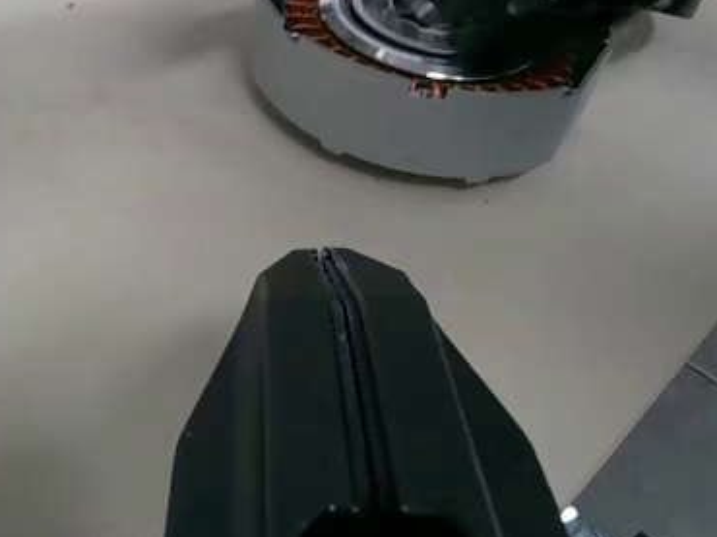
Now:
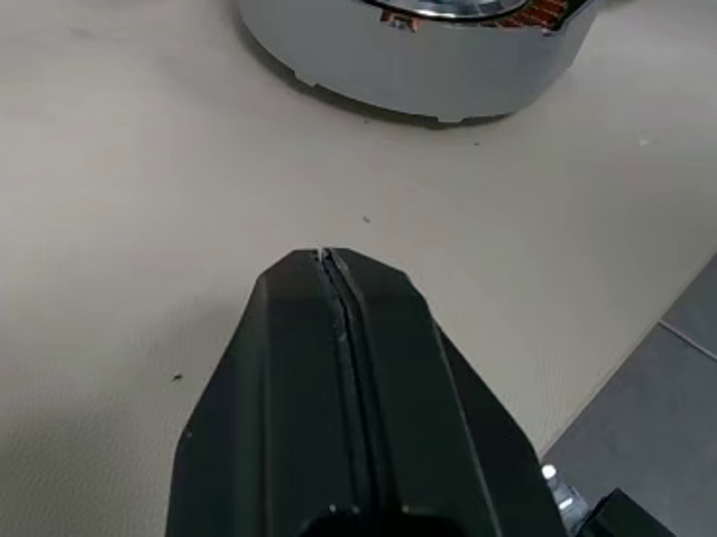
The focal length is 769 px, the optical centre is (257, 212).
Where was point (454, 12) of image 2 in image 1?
[463, 74]
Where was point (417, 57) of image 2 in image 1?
[429, 121]
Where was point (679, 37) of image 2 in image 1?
[687, 89]
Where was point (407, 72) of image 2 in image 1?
[420, 135]
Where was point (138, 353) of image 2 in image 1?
hidden
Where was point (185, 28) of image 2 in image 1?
[201, 91]
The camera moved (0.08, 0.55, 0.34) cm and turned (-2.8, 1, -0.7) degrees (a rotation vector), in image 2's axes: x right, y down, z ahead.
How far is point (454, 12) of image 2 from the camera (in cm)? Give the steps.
Match in image 1: (463, 74)
Lens distortion: small
Corrected for the turn = (463, 74) rotated by (2.8, -1, 0.7) degrees = (453, 38)
Shift in y = 38 - 12 = 26 px
Pixels from centre = 38 - 212 = -174 px
Depth = (focal length * move down - pixels from centre * move ahead) / shift = (769 * 0.55 - (-174) * 0.34) / 26 = (422.95 - (-59.16)) / 26 = 482.11 / 26 = 18.5 cm
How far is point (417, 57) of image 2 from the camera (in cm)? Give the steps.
Match in image 1: (429, 121)
Lens distortion: small
Corrected for the turn = (429, 121) rotated by (2.8, -1, 0.7) degrees = (417, 85)
Shift in y = 85 - 57 = 28 px
Pixels from centre = 85 - 212 = -127 px
Depth = (focal length * move down - pixels from centre * move ahead) / shift = (769 * 0.55 - (-127) * 0.34) / 28 = (422.95 - (-43.18)) / 28 = 466.13 / 28 = 16.6 cm
